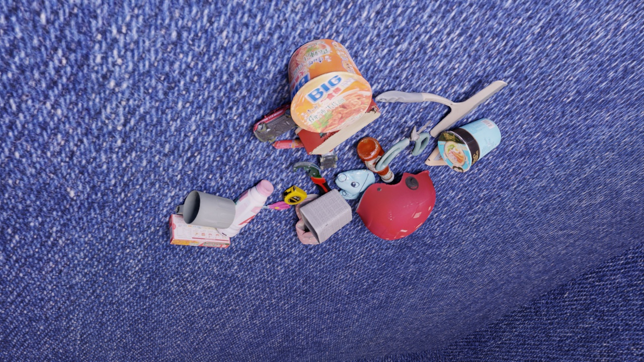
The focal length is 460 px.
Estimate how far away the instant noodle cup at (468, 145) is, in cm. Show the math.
Edge pixels: (440, 155), (500, 134)
Actual size across the line of sight ≈ 15.6 cm
Apparent size = √((500 - 440)² + (155 - 134)²) = 64 px
Depth = focal length · actual size / apparent size = 460 · 15.6 / 64 = 112.1 cm
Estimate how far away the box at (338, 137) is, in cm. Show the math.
Edge pixels: (301, 143), (380, 114)
Actual size across the line of sight ≈ 17.5 cm
Apparent size = √((380 - 301)² + (143 - 114)²) = 84 px
Depth = focal length · actual size / apparent size = 460 · 17.5 / 84 = 95.8 cm
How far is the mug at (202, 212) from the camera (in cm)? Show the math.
Edge pixels: (177, 206), (233, 220)
Actual size across the line of sight ≈ 14.5 cm
Apparent size = √((233 - 177)² + (220 - 206)²) = 58 px
Depth = focal length · actual size / apparent size = 460 · 14.5 / 58 = 115.0 cm
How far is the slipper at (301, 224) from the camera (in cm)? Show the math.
Edge pixels: (307, 195), (307, 244)
Actual size across the line of sight ≈ 14.6 cm
Apparent size = 244 - 195 = 49 px
Depth = focal length · actual size / apparent size = 460 · 14.6 / 49 = 137.1 cm
